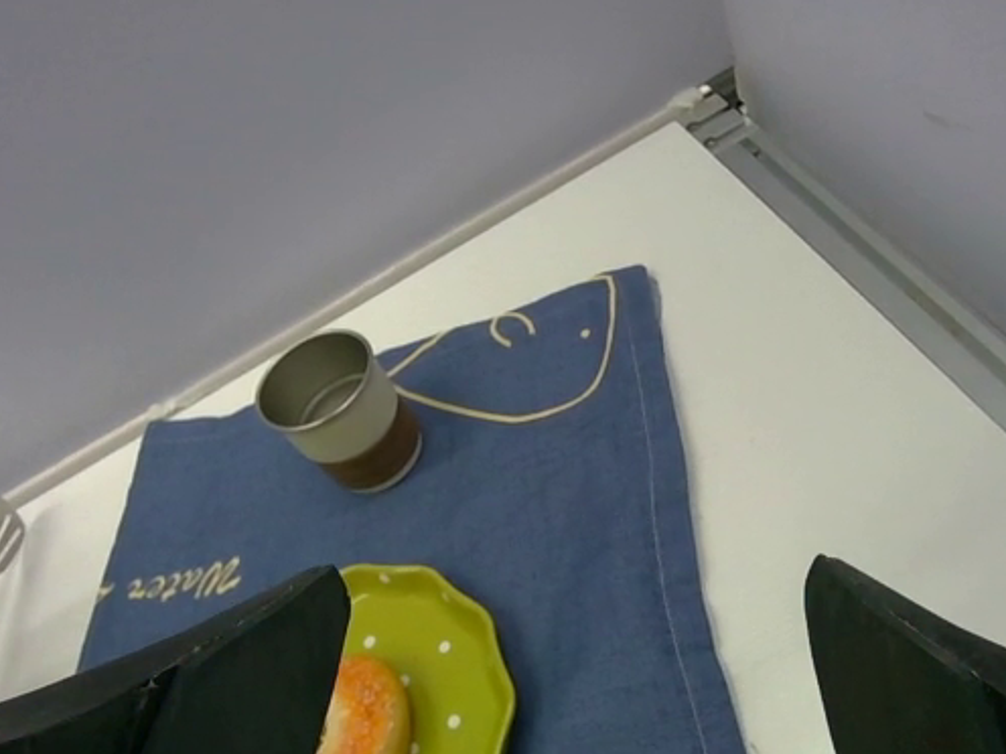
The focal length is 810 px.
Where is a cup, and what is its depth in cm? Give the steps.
Position in the image: (347, 432)
Opposite edges: (287, 353), (406, 472)
Size in the image = sqrt((406 - 287)**2 + (472 - 353)**2) = 168 px
Physical size ~ 10.4 cm
Distance from the camera = focal length * physical size / size in the image = 810 * 10.4 / 168 = 50.1 cm
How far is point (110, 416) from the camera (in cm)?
66.2
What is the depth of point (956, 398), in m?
0.428
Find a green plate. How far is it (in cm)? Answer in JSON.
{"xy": [410, 617], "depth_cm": 45.3}
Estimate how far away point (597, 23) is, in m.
0.594
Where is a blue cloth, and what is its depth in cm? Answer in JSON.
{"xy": [546, 493], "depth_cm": 47.5}
